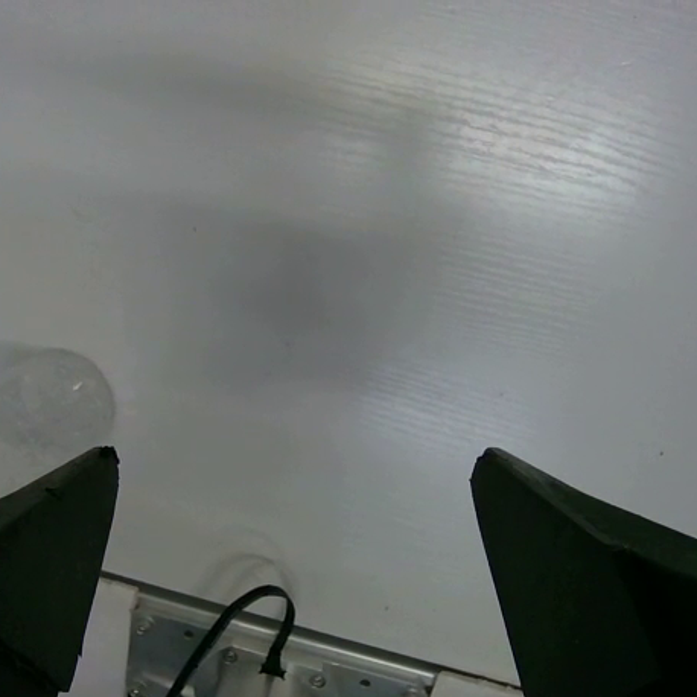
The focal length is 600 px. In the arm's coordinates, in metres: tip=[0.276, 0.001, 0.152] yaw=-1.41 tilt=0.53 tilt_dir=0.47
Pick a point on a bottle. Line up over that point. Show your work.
Bottle: pixel (17, 411)
Spot straight below the gripper: (354, 301)
Offset right in the image ~ -0.204 m
Offset up in the image ~ -0.076 m
Image right, in the arm's axes = (cos(yaw), sin(yaw)) = (cos(-1.41), sin(-1.41)) = (0.160, -0.987)
Image up, in the arm's axes = (-sin(yaw), cos(yaw)) = (0.987, 0.160)
Move = offset right * image right + offset up * image up = -0.204 * (0.160, -0.987) + (-0.076) * (0.987, 0.160) = (-0.108, 0.189) m
Goal = tip + move = (0.276, 0.001) + (-0.108, 0.189) = (0.168, 0.190) m
Distance to move = sqrt((-0.108)**2 + 0.189**2) = 0.218 m
Lined up before the move (within 0.02 m)? 0.218 >= 0.02, so no
